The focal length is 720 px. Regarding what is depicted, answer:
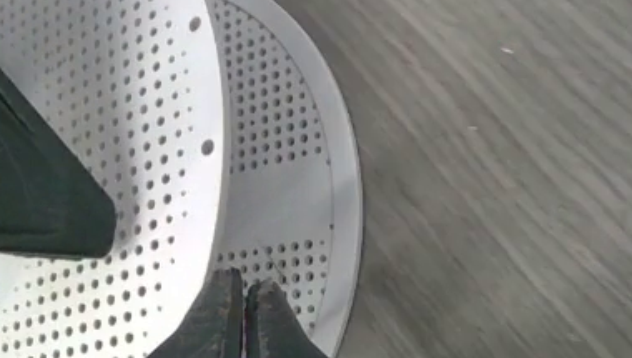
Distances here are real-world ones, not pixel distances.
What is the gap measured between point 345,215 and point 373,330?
33 millimetres

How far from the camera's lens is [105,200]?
151 millimetres

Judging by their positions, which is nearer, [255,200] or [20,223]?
[20,223]

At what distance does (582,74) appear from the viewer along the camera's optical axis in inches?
7.22

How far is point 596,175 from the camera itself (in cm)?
17.6

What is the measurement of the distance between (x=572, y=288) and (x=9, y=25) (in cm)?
16.3

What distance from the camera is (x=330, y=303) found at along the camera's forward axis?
20.3 centimetres

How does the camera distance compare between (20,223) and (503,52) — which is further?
(503,52)

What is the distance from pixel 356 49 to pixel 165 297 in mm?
105

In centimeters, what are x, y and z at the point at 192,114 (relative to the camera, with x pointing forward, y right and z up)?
(15.4, -2.7, 1.4)

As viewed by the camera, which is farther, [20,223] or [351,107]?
[351,107]

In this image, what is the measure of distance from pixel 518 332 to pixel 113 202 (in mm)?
101

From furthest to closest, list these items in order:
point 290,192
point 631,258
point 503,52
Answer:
point 290,192, point 503,52, point 631,258

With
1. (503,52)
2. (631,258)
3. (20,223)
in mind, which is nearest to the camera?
(20,223)

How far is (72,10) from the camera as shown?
0.603ft

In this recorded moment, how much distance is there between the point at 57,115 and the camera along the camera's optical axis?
0.585 ft

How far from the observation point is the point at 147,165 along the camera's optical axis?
158mm

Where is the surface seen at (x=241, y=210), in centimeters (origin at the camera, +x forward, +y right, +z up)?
(22.4, -2.3, -1.0)

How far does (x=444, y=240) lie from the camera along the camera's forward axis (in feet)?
0.627

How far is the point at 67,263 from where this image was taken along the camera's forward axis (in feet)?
0.528

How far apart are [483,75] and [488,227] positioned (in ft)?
0.134

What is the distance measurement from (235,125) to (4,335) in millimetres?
98

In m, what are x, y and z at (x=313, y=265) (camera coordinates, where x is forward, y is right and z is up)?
(0.208, -0.001, -0.025)
